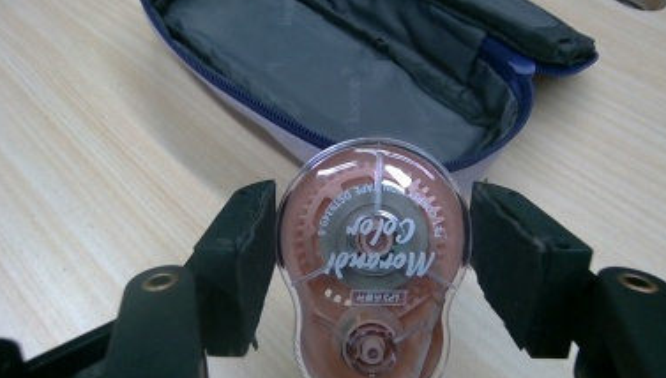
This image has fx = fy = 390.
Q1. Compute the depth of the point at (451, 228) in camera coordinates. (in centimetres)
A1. Its depth is about 8.7 centimetres.

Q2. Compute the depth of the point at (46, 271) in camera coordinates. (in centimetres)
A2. Its depth is about 16.9 centimetres.

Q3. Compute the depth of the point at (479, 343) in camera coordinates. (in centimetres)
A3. Its depth is about 16.0 centimetres.

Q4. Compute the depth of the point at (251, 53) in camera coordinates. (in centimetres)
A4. Its depth is about 23.0 centimetres.

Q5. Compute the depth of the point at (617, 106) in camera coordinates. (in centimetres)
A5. Its depth is about 23.7 centimetres.

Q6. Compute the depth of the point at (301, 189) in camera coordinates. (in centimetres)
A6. Its depth is about 9.3 centimetres.

